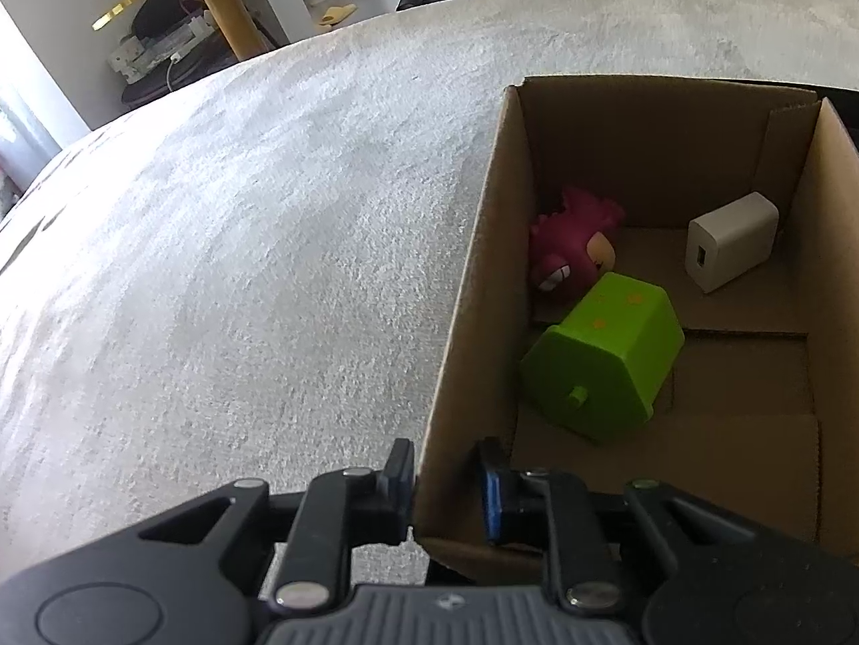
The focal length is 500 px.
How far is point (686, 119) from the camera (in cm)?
18.6
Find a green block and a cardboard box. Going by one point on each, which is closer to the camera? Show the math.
Green block: pixel (602, 367), depth ≈ 16.6 cm
Cardboard box: pixel (855, 287), depth ≈ 13.7 cm
Compare the depths: 13.7 < 16.6
Answer: cardboard box
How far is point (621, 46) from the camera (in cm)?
39.9
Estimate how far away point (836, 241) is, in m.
0.152
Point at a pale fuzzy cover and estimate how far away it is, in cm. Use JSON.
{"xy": [222, 254], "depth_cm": 36.9}
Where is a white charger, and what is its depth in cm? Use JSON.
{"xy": [732, 241], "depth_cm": 19.0}
